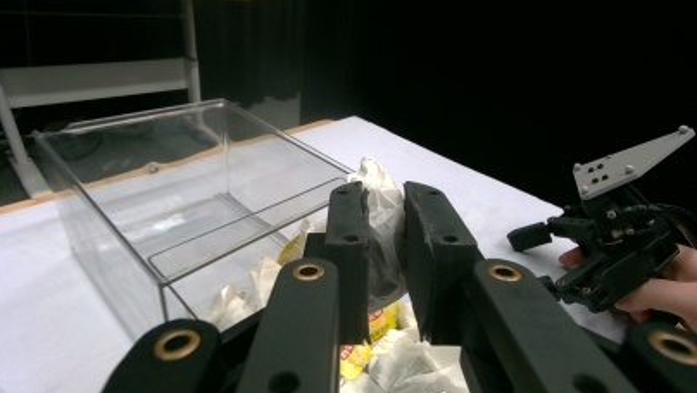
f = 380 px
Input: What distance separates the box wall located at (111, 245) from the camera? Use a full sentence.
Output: From the lens, the box wall located at (111, 245) is about 20.8 centimeters away.
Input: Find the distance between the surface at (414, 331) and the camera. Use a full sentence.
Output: Measured from the camera, the surface at (414, 331) is 23.3 centimeters away.
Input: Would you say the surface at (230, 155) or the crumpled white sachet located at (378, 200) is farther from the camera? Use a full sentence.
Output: As for the surface at (230, 155) and the crumpled white sachet located at (378, 200), the farther away is the surface at (230, 155).
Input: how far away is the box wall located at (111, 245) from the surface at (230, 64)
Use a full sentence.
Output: The surface at (230, 64) and the box wall located at (111, 245) sit about 204.0 centimeters from each other.
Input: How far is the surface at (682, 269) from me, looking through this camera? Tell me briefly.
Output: The surface at (682, 269) is at a depth of 28.5 centimeters.
